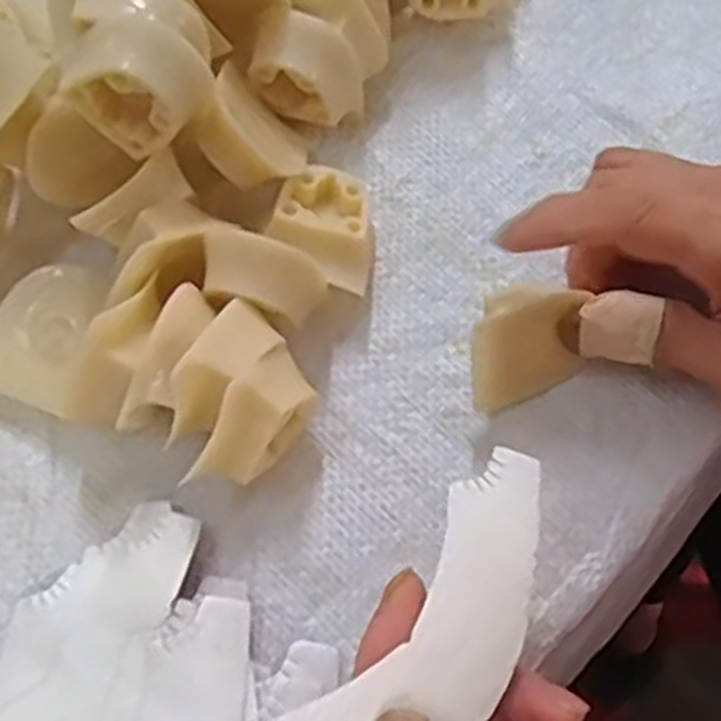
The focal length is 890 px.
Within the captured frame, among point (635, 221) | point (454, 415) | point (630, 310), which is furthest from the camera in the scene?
point (454, 415)

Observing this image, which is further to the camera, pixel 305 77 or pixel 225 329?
pixel 305 77

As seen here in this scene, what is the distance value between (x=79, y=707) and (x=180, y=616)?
1.49 inches

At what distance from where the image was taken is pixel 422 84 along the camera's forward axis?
1.113 feet

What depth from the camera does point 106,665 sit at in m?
0.271

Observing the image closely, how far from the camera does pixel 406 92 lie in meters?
0.338

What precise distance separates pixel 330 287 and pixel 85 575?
118 mm

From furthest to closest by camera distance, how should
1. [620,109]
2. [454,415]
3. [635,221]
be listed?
[620,109] → [454,415] → [635,221]

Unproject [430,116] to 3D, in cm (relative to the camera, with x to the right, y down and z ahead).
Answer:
(2.7, -9.2, 33.5)

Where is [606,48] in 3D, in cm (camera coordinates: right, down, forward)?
(9.6, -12.2, 33.7)

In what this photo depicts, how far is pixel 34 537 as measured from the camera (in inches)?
11.53

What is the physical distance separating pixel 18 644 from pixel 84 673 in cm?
2.3

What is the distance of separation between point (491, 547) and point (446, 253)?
0.416ft

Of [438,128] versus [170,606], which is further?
[438,128]

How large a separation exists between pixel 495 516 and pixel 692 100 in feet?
0.630

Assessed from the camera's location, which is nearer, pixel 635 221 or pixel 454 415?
pixel 635 221

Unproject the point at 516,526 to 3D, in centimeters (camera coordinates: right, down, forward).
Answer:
(4.1, 4.3, 22.8)

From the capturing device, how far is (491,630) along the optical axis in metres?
0.218

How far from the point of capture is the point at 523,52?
1.118 feet

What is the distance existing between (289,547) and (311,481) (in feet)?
0.072

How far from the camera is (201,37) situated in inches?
11.11

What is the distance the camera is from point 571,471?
285mm

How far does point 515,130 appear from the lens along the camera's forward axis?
330mm
